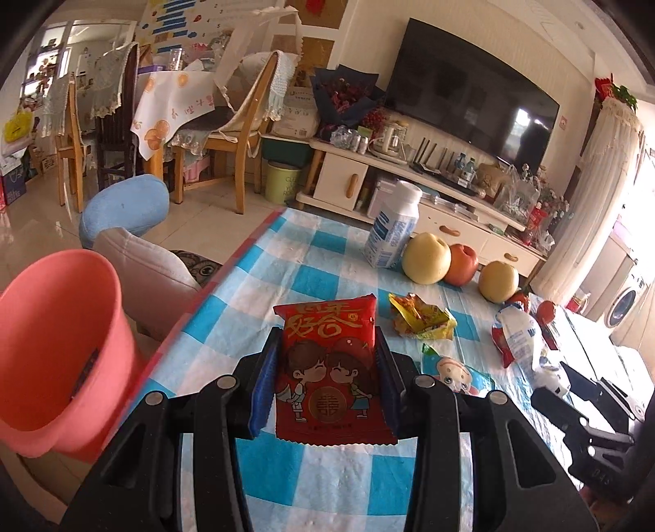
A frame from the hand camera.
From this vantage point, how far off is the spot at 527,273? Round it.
It's about 1.4m away.
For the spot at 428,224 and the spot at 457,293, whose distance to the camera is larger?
The spot at 428,224, I'd say.
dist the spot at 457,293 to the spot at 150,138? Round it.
Somewhere around 1.3m.
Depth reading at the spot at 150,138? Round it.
0.8m.
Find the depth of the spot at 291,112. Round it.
That's 1.3m.
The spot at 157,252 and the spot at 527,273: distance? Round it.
About 2.1m.
